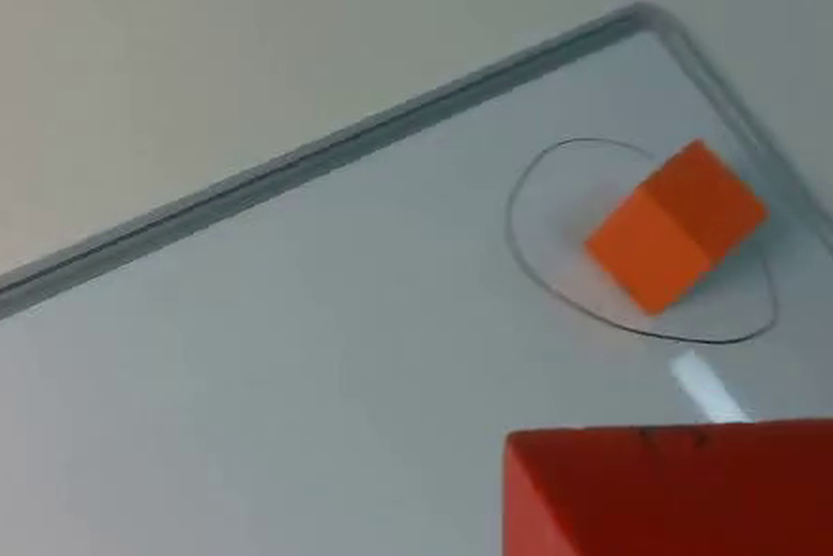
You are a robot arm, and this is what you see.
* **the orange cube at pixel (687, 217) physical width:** 1.9 inches
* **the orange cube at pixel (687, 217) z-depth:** 20.5 inches
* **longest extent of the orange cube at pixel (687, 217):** 2.8 inches
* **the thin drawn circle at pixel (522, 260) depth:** 21.7 inches
